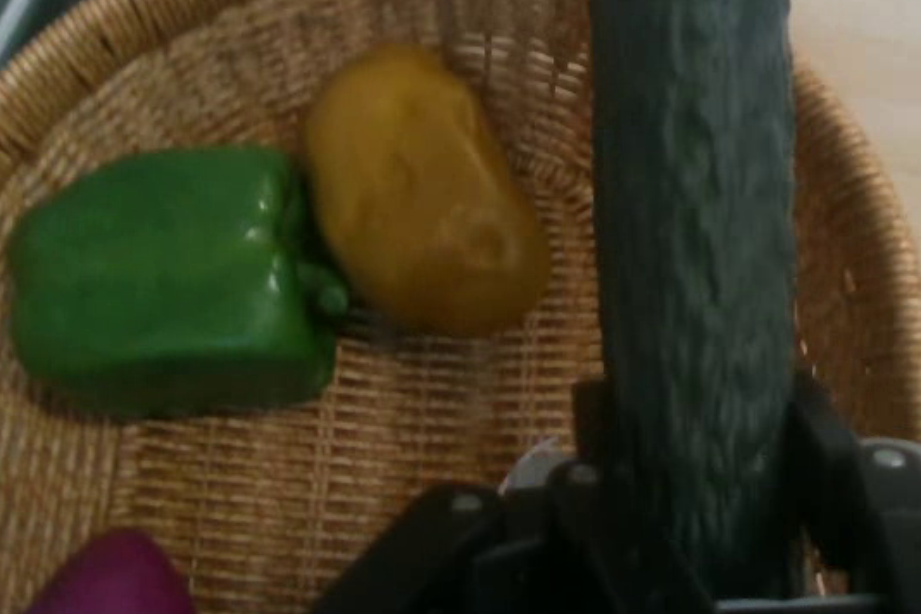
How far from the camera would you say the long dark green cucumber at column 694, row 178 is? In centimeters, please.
Roughly 14.5 centimeters from the viewpoint.

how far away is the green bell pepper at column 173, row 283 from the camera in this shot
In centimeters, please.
Looks like 26.6 centimeters.

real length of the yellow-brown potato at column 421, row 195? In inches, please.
Estimated 3.4 inches.

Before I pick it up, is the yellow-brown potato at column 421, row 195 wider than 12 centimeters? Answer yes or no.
no

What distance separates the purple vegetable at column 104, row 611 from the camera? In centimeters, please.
It's 25.6 centimeters away.

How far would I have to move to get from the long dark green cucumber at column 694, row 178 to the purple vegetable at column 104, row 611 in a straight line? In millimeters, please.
About 192 millimeters.

